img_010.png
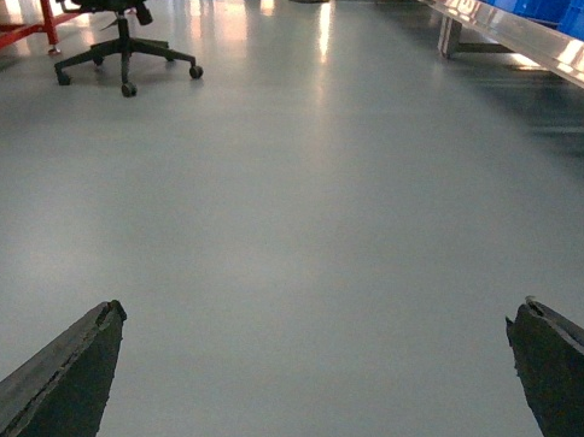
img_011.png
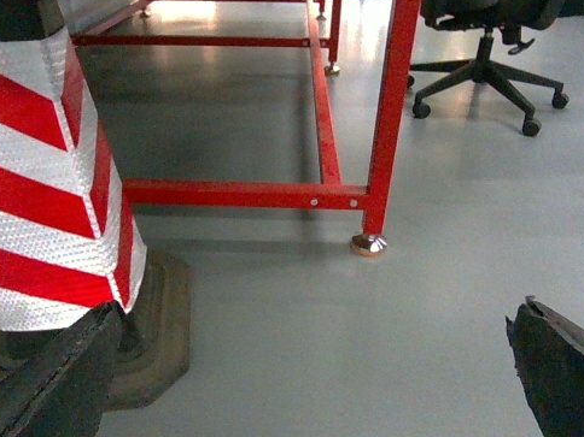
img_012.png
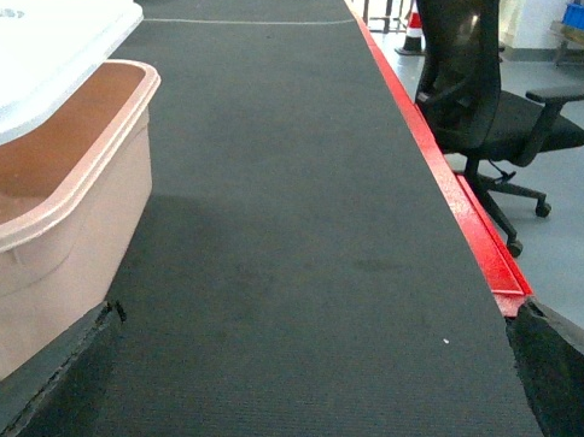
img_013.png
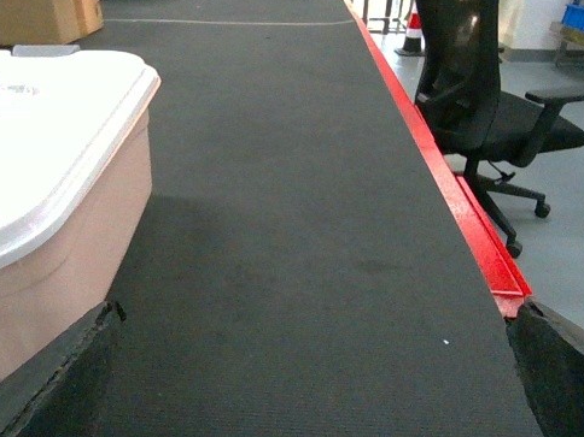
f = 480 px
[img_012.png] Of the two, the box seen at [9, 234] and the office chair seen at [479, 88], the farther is the office chair.
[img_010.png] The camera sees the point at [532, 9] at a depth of 159.0 centimetres.
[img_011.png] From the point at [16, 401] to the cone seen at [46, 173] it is 62.2 centimetres.
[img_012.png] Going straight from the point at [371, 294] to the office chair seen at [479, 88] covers 134.8 centimetres.
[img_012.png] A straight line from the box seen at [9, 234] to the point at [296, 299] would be 24.4 centimetres long.
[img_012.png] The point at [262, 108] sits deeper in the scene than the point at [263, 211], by 28.3 centimetres.
